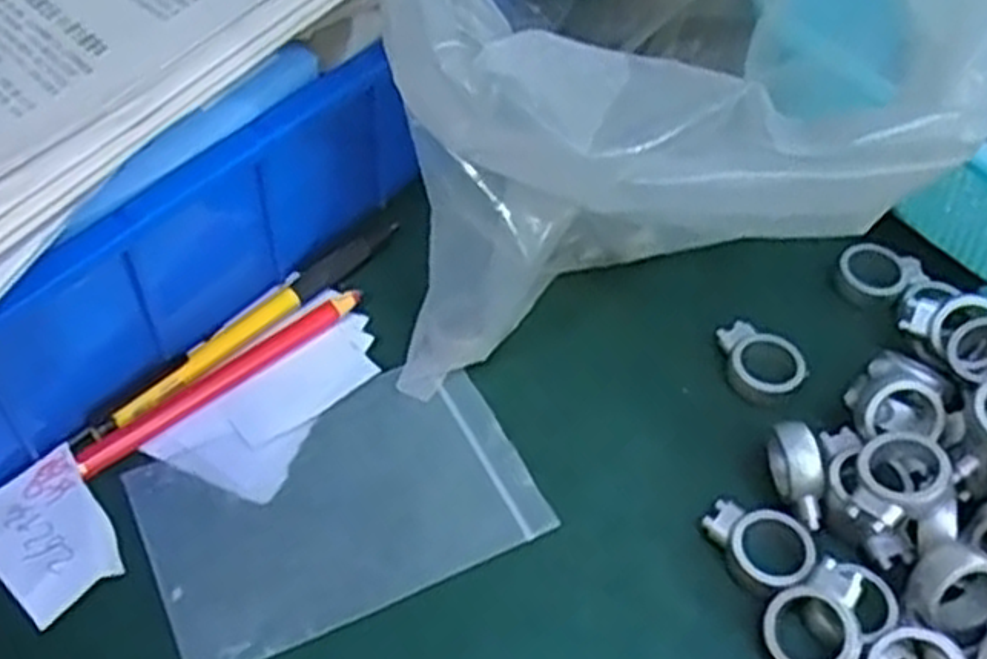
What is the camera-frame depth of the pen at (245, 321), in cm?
37.8
